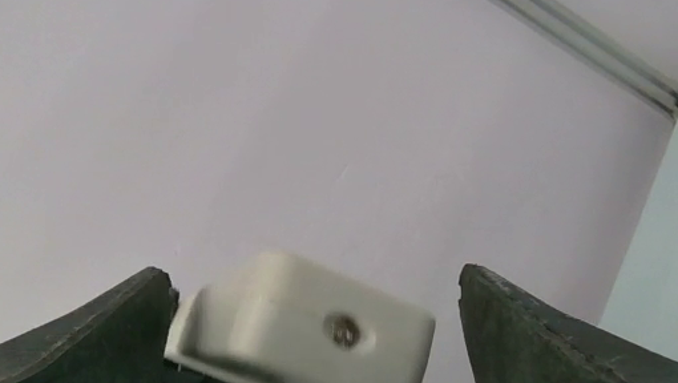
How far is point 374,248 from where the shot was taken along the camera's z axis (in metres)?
0.668

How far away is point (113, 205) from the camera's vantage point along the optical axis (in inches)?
23.78

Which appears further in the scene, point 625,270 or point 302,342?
point 625,270

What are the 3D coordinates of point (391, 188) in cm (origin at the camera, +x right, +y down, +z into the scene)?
(6.1, -0.3, 68.8)

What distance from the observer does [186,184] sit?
24.73 inches

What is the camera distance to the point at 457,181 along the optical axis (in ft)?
2.338

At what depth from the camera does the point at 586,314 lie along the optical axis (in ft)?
2.327

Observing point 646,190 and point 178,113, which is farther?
point 646,190

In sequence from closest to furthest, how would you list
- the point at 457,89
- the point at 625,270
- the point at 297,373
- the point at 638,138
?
the point at 297,373
the point at 625,270
the point at 457,89
the point at 638,138

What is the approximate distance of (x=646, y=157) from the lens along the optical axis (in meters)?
0.788

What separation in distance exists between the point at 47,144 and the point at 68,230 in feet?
0.316

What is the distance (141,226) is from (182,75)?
179 millimetres

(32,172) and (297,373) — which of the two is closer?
(297,373)

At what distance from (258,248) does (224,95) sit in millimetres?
181

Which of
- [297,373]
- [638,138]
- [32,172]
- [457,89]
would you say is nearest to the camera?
[297,373]

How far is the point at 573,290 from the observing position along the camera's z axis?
0.719 meters

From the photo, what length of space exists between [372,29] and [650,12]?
33.6 centimetres

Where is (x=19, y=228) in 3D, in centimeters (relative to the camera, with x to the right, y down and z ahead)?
(-33.2, 3.8, 57.5)

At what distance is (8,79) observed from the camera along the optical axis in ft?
1.976

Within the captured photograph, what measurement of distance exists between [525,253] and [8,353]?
69.0cm

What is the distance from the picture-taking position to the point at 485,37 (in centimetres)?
76.5

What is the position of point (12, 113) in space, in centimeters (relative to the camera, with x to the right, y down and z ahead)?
(-34.8, -8.3, 59.6)

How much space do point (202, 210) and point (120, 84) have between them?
0.553 feet
